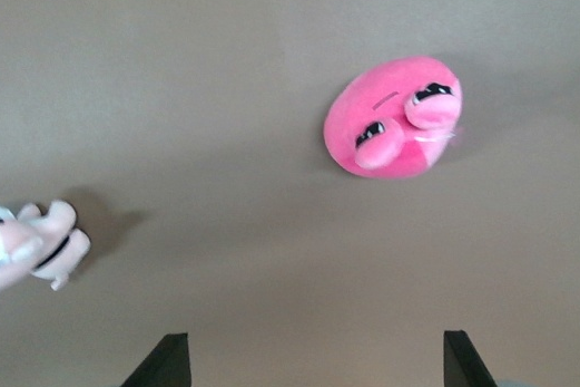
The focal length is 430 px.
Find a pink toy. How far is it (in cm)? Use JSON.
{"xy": [389, 128], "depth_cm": 46.0}
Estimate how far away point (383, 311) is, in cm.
72.0
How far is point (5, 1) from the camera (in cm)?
62.6
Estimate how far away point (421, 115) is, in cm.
45.7
